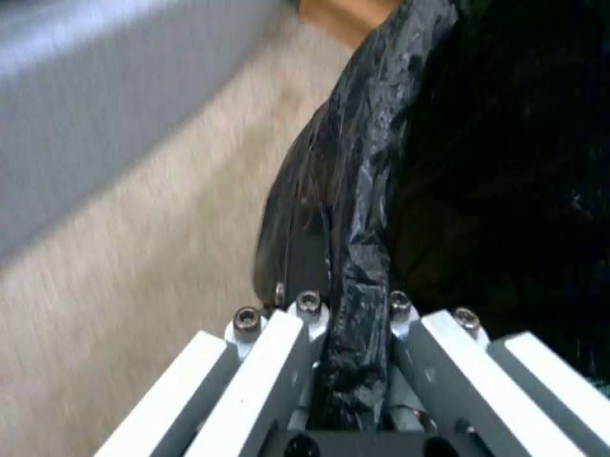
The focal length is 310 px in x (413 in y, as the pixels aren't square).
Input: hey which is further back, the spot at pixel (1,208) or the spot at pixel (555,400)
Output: spot at pixel (1,208)
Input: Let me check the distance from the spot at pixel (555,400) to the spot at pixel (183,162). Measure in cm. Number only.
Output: 49.3
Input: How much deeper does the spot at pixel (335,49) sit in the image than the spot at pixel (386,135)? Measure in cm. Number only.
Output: 61.3
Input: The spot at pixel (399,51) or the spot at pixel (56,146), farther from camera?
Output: spot at pixel (56,146)
